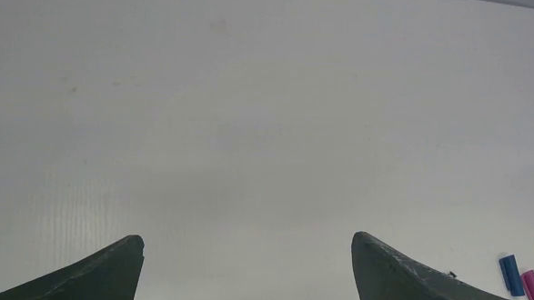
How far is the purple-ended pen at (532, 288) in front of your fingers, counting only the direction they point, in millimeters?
Approx. 78 millimeters
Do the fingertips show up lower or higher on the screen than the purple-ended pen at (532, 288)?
Higher
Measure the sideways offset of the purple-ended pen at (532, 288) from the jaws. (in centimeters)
Right 28.3 centimeters
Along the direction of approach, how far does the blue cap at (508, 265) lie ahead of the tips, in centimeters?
Approx. 9.7 centimeters
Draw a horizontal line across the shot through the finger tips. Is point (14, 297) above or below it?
Below
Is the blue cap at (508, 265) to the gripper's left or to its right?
Right
